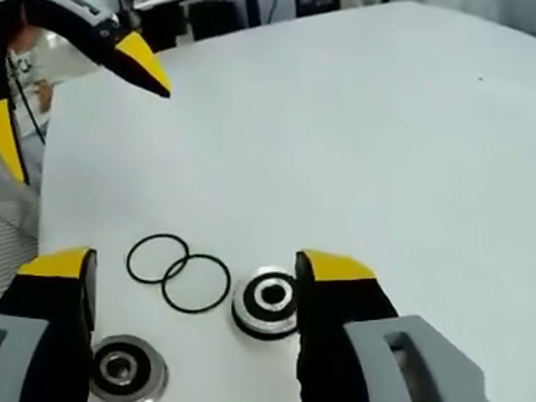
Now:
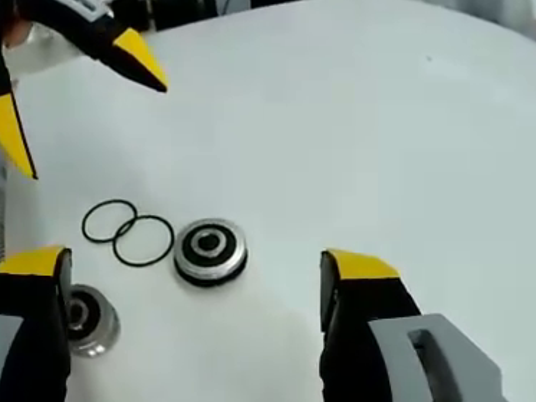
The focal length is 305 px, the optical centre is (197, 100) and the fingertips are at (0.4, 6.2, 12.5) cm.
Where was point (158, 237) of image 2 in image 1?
[213, 280]
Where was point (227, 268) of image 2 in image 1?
[291, 323]
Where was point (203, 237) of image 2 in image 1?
[267, 288]
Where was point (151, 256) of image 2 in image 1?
[205, 302]
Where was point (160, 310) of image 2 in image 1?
[214, 363]
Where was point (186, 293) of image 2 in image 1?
[244, 347]
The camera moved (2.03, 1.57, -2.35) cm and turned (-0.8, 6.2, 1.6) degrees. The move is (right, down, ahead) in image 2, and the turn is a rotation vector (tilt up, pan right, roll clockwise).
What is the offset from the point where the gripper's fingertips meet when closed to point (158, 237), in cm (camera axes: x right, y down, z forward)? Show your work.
Same point in image 1: (213, 280)
Lens distortion: too large to triangulate
Depth by eye ≈ 18.3 cm
Right of the camera ≈ -2.5 cm
Down from the camera ≈ 8.9 cm
From the fingertips = (right, down, depth) - fingertips = (-2.5, 8.9, 18.3) - (0.4, 6.2, 12.5) = (-2.9, 2.7, 5.8) cm
Between the fingers? no
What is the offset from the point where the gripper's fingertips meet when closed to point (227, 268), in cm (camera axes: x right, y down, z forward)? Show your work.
Same point in image 1: (291, 323)
Lens distortion: too large to triangulate
Depth by eye ≈ 14.3 cm
Right of the camera ≈ 1.6 cm
Down from the camera ≈ 8.9 cm
From the fingertips = (right, down, depth) - fingertips = (1.6, 8.9, 14.3) - (0.4, 6.2, 12.5) = (1.2, 2.7, 1.8) cm
Between the fingers? no
